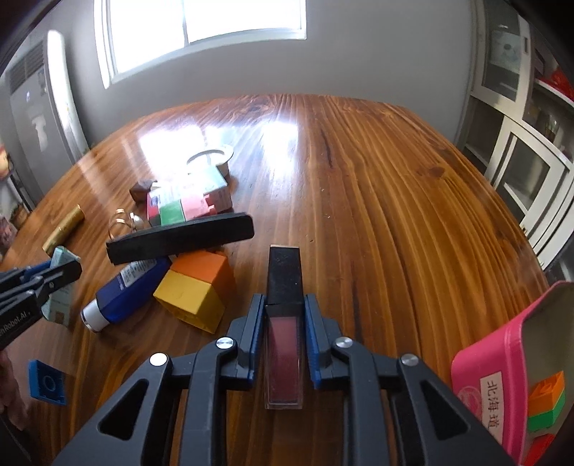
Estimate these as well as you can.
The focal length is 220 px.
Given the point at <319, 96> and the point at <182, 152>, the farther one from the lens is the point at <319, 96>.
In the comparison between the point at <422, 117> and the point at <191, 150>, the closer to the camera is the point at <191, 150>.
Of the point at <166, 113> and the point at <104, 338>, nearest the camera position is the point at <104, 338>.
The photo places the point at <139, 302> at a depth of 130 mm.
Taking depth into account, the point at <139, 302> and the point at <319, 96> are 654 mm apart.
